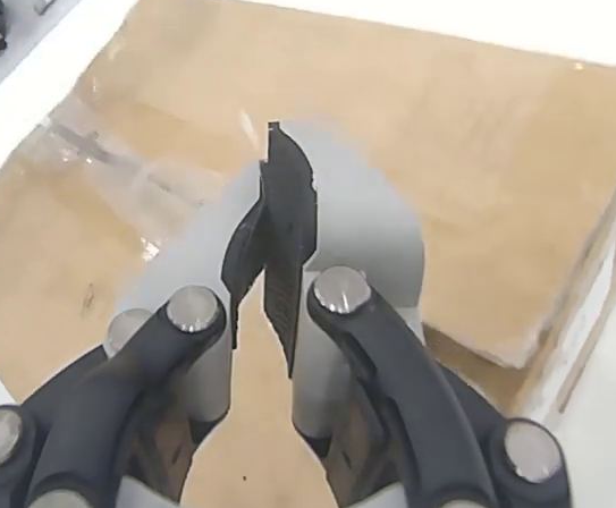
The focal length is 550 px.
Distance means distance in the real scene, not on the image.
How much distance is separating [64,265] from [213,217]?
7.96 inches

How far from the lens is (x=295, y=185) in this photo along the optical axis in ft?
0.351

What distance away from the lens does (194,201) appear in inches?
10.11

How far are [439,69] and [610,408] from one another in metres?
0.205

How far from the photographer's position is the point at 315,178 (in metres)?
0.101

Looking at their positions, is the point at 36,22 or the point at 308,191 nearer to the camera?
the point at 308,191

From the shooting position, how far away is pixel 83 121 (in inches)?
12.43

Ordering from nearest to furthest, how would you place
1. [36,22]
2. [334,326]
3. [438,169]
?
[334,326] < [438,169] < [36,22]

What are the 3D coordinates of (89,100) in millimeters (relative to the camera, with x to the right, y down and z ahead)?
(-141, -94, 323)

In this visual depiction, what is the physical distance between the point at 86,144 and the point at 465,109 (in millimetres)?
215

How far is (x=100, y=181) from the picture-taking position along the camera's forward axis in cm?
28.9

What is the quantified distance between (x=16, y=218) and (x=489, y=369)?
0.267 metres

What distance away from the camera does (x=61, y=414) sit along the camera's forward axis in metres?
0.071

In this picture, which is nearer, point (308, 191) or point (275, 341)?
point (308, 191)

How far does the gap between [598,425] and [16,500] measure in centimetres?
30.8

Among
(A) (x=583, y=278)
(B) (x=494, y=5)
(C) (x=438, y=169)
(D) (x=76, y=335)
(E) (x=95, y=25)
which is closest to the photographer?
(A) (x=583, y=278)

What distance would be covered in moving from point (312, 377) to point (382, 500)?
0.085ft

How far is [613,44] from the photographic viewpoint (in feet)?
1.213

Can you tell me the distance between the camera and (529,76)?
0.208 meters

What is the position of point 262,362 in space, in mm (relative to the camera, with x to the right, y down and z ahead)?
(-20, 42, 215)

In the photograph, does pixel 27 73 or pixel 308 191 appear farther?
pixel 27 73

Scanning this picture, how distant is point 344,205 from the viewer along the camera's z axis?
0.321 feet

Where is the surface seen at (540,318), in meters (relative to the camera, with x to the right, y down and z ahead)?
(0.070, 0.020, 0.177)
